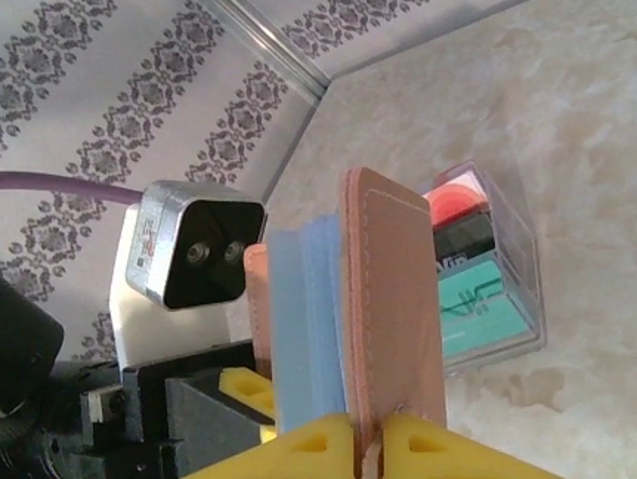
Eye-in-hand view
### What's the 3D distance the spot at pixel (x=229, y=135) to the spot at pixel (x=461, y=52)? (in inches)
That's roughly 15.0 inches.

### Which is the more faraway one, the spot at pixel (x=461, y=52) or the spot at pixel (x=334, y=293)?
That's the spot at pixel (x=461, y=52).

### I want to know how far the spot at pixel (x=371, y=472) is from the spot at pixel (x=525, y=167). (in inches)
About 17.5 inches, straight-line.

